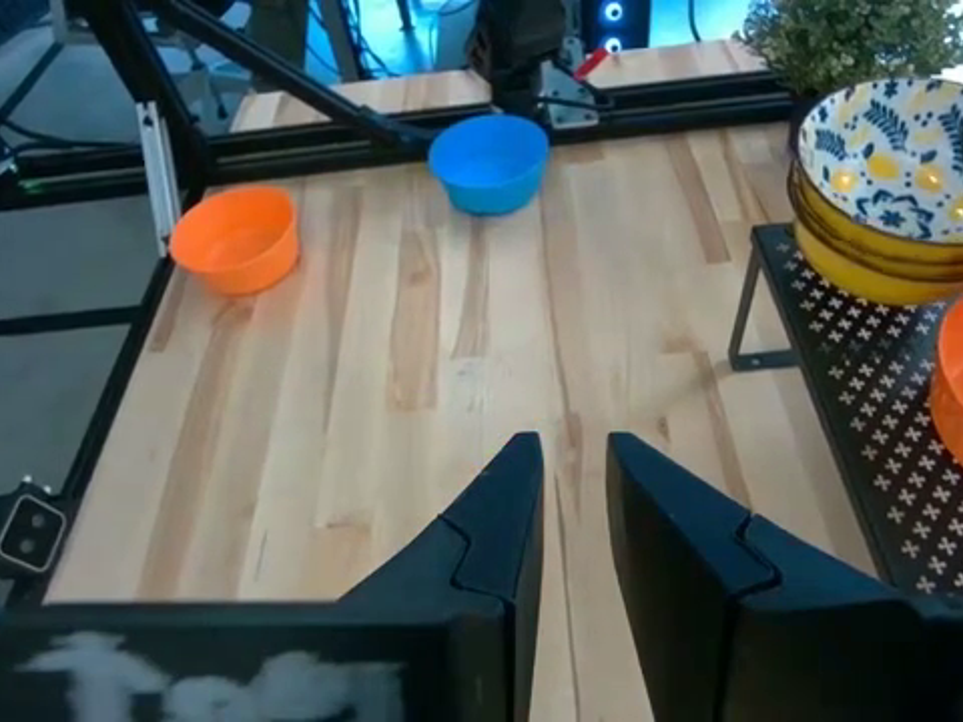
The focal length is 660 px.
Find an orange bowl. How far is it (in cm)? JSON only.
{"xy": [233, 243], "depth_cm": 64.4}
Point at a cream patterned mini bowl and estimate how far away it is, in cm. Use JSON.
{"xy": [879, 133], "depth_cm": 36.1}
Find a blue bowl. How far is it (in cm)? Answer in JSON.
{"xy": [486, 157], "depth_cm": 68.3}
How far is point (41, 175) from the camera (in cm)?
74.2
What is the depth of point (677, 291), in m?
0.57
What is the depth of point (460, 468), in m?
0.48
